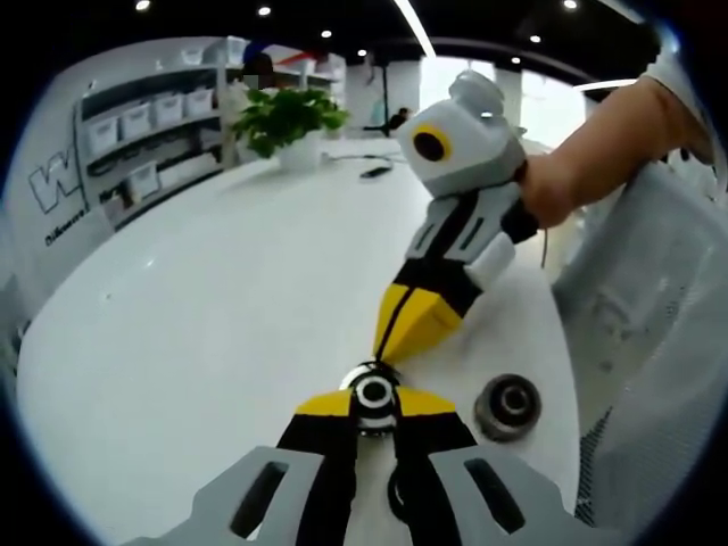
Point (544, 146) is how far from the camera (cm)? around 329.3 cm
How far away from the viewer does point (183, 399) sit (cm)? around 12.5 cm
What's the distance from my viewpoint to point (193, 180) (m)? around 1.747 m
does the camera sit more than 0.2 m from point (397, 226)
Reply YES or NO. YES
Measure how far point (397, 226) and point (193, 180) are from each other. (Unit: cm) around 242.8 cm
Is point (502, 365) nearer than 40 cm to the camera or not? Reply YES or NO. YES
